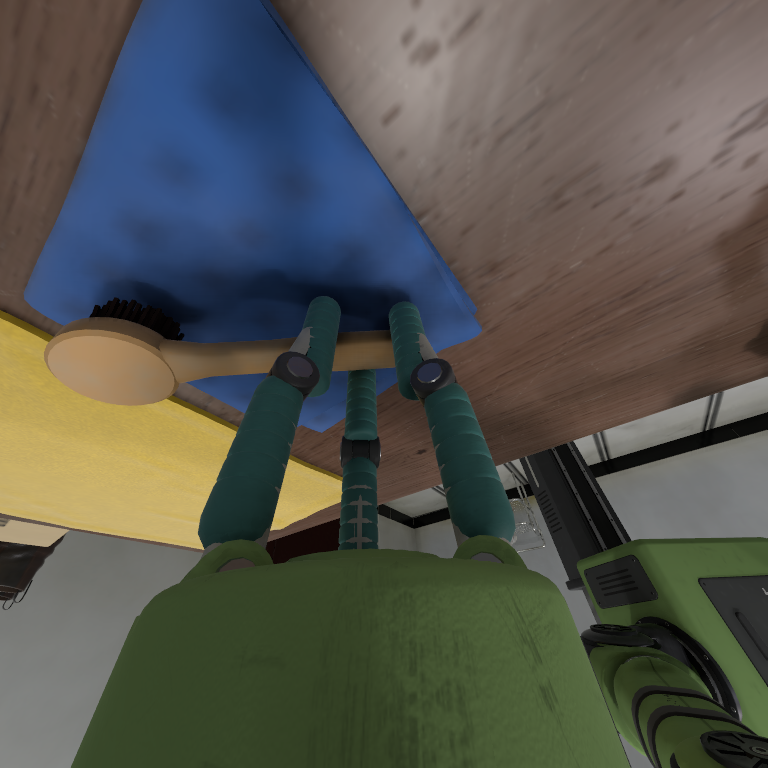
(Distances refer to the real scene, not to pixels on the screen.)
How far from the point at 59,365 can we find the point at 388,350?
0.393ft

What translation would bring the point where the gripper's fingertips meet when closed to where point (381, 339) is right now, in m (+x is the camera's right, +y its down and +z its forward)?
(0.008, -0.003, -0.001)

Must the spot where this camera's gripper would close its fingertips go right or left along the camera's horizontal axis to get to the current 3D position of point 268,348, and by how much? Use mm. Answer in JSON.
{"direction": "left", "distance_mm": 38}

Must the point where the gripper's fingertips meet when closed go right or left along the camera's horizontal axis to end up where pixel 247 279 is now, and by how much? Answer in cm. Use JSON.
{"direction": "left", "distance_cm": 5.2}

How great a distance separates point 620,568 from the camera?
0.47 metres

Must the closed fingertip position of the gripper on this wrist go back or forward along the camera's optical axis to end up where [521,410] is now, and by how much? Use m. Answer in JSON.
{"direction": "forward", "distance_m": 0.103}

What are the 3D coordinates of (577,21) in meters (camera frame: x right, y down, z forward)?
(0.059, -0.110, 0.087)

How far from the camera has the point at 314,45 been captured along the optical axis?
0.09m

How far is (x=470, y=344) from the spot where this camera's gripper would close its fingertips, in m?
0.08

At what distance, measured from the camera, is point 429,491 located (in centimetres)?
238.6

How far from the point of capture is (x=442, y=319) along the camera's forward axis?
143 mm

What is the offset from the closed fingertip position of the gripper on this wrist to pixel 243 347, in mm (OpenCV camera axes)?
(-48, 2, -12)

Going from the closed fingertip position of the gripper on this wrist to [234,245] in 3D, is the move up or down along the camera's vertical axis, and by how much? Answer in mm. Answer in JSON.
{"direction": "up", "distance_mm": 39}

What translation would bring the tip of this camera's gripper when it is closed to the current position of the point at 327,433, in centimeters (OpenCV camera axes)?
(-3.8, 5.9, 11.1)

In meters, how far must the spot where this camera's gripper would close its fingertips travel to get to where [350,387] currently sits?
0.02

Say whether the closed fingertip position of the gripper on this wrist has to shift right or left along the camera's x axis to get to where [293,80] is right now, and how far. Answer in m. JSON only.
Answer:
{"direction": "left", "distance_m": 0.017}

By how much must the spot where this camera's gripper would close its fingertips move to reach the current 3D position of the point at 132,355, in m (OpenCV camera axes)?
(-0.082, 0.007, -0.025)

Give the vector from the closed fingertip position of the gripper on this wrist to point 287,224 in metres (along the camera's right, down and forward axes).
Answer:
(-0.029, -0.045, -0.016)
